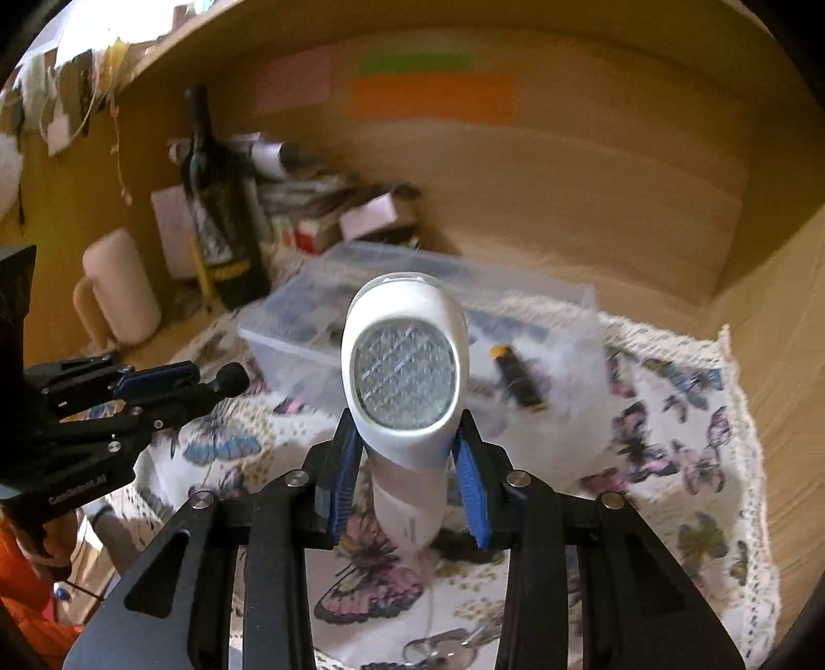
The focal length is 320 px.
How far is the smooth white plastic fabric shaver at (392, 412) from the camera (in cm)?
8.9
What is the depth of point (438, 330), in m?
0.079
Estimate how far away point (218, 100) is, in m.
0.360
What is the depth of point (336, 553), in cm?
15.8
